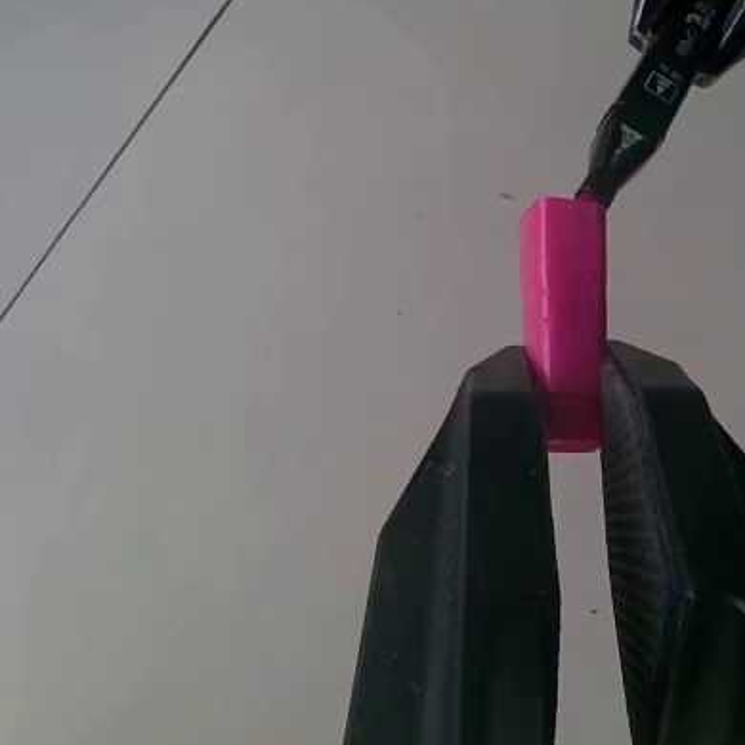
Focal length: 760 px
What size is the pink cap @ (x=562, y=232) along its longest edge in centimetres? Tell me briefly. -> Approximately 3.4cm.
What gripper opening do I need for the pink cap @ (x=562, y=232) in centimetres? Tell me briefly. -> Something like 1.1cm.
